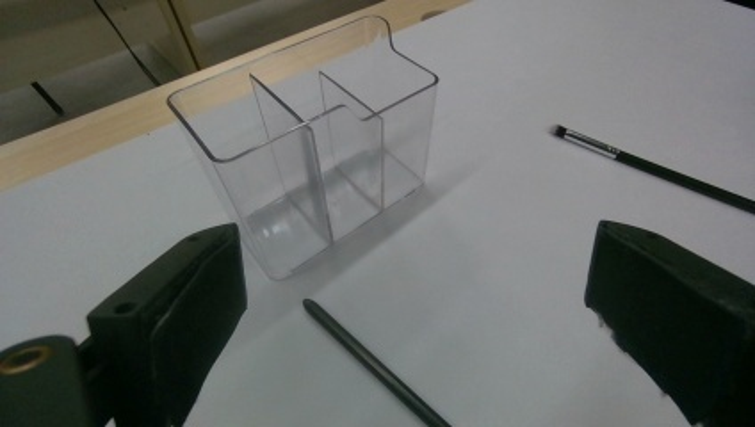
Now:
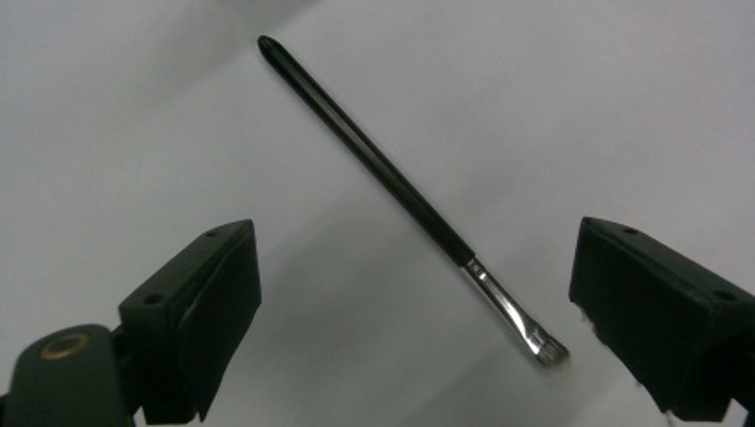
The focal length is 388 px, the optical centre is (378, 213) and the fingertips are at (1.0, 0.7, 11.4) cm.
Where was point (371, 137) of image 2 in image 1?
[388, 365]
